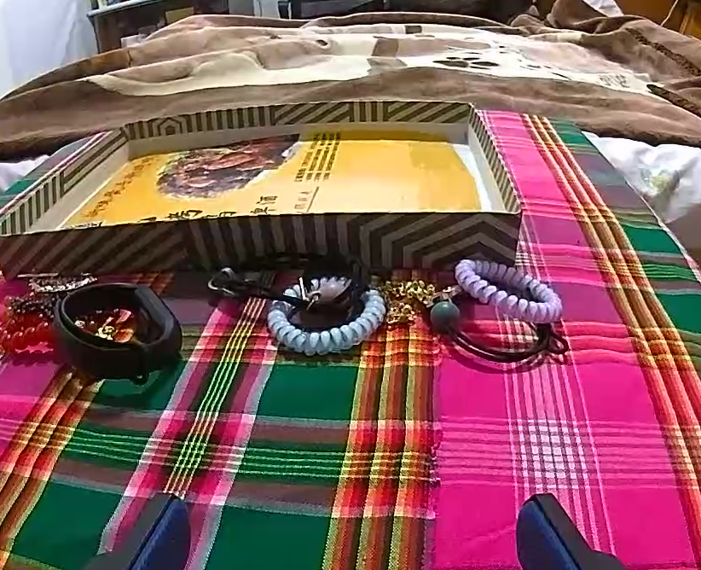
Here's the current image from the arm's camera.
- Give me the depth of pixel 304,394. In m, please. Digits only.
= 0.207
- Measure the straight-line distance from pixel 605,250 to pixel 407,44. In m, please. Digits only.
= 1.098
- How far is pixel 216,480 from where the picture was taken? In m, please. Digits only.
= 0.172
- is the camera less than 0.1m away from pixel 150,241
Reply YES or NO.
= NO
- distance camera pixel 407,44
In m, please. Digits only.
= 1.225
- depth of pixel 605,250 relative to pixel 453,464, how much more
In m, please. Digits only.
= 0.123
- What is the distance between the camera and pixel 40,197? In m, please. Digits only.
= 0.345
